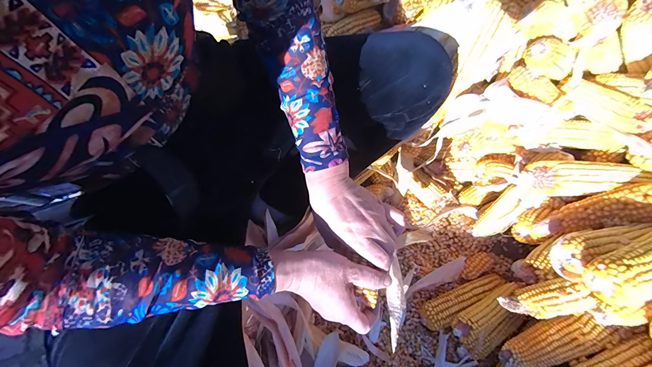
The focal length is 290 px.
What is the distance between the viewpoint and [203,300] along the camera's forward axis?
10.99 inches

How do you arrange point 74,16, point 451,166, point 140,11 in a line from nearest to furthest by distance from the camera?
point 74,16 < point 140,11 < point 451,166

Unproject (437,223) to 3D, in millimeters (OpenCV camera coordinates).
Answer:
(250, 91, 647)

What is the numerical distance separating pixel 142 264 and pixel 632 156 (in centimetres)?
65.5

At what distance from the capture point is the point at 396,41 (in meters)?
0.433

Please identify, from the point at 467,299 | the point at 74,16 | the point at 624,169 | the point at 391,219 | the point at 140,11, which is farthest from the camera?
the point at 467,299

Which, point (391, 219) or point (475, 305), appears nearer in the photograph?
point (391, 219)

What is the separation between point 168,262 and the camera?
0.887 feet

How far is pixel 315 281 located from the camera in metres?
0.313

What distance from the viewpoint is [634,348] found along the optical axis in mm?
374

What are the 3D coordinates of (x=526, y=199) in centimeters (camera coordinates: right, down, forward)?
(34.4, 2.8, 49.6)

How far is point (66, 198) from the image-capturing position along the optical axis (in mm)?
303

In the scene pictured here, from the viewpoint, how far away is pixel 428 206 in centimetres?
65.4

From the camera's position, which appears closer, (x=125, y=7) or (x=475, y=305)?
(x=125, y=7)

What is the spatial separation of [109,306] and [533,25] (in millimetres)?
641

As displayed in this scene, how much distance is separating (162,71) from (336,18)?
43.5 cm

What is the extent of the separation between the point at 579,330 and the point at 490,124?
32.9 cm

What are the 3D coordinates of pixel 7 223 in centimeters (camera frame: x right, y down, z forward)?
(-23.4, 3.0, 21.2)

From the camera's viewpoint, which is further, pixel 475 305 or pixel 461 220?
pixel 461 220

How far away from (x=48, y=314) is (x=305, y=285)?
0.697 ft

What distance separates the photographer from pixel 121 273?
24.6 cm

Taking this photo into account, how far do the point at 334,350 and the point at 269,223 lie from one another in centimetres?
24.7

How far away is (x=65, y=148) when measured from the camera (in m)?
0.196
